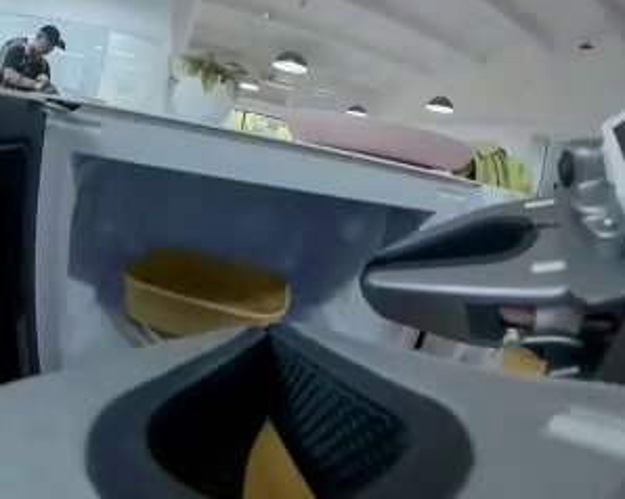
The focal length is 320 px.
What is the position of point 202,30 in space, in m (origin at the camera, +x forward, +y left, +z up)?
(4.661, 1.962, 3.958)

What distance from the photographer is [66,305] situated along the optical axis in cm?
18.6

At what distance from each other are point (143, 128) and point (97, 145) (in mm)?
30

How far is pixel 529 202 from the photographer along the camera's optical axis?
0.164 metres

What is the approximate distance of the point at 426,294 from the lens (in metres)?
0.145

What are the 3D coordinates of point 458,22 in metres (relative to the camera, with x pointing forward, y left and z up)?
(3.789, -2.289, 3.208)

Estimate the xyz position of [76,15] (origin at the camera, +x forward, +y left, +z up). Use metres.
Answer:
(2.969, 3.352, 3.213)

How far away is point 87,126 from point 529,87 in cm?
628.0

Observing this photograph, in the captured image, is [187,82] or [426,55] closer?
[187,82]

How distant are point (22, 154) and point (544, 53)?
6281 mm

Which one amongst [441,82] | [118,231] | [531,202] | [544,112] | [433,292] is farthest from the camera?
[441,82]

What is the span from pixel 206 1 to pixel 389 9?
296.5 centimetres

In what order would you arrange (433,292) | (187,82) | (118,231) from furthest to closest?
(118,231)
(187,82)
(433,292)

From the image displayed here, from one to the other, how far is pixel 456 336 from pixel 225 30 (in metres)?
6.066

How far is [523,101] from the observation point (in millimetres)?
4640

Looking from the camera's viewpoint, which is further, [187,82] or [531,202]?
[187,82]

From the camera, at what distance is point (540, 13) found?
306.4 cm

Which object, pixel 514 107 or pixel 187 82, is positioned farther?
pixel 514 107

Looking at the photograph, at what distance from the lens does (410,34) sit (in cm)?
430.3

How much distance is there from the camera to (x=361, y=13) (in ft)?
12.728

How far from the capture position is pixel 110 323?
266 millimetres

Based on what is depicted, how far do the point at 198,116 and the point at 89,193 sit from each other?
167 mm

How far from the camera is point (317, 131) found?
314 millimetres
